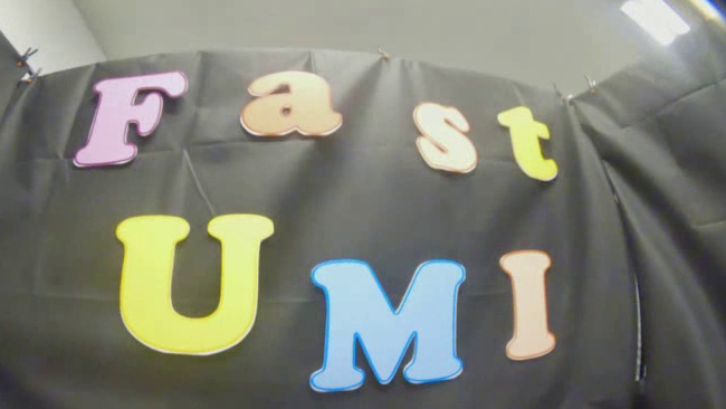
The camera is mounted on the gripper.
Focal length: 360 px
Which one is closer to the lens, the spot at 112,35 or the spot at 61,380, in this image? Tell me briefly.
It's the spot at 61,380.
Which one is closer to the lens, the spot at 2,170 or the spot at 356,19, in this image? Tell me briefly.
It's the spot at 2,170.
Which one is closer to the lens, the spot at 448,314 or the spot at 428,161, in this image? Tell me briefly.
It's the spot at 448,314.
